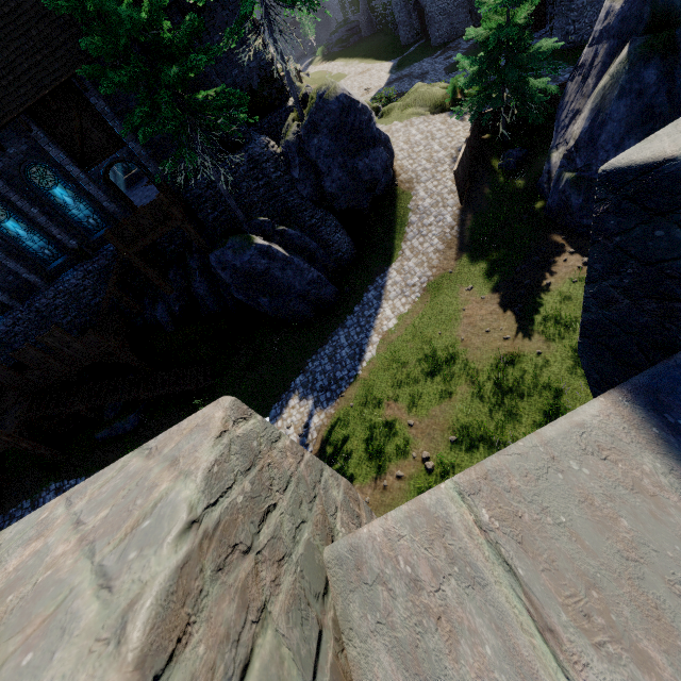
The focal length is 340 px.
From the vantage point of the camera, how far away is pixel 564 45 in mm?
26125

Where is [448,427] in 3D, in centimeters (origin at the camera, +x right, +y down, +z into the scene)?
(405, 325, 1277)

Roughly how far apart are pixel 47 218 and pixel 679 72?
26.8 meters

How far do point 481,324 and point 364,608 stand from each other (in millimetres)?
15111

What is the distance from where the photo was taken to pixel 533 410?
11797 millimetres

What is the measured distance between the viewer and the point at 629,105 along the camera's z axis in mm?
12492

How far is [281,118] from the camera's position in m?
19.8

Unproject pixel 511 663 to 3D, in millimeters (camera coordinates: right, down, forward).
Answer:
(470, 888, 937)

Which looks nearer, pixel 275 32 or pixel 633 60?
pixel 633 60

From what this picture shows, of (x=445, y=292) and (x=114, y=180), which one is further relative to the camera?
(x=114, y=180)

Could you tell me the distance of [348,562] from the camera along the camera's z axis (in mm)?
1262

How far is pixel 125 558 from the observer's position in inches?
30.5

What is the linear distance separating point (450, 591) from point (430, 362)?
1420 cm

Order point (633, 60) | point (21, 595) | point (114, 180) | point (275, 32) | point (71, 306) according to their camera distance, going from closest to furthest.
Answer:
point (21, 595) < point (633, 60) < point (275, 32) < point (71, 306) < point (114, 180)

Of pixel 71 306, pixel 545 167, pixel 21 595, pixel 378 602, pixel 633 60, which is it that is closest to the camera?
pixel 21 595

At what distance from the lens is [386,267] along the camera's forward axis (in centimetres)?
1966

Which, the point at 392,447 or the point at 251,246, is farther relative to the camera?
the point at 251,246

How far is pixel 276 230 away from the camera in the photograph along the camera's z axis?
1797 cm

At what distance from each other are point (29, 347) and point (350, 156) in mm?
18737

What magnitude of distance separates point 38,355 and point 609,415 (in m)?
22.7

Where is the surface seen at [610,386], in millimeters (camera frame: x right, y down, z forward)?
(1543, 265, 1947)

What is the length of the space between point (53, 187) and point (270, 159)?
1060 centimetres

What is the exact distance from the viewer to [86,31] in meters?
12.7
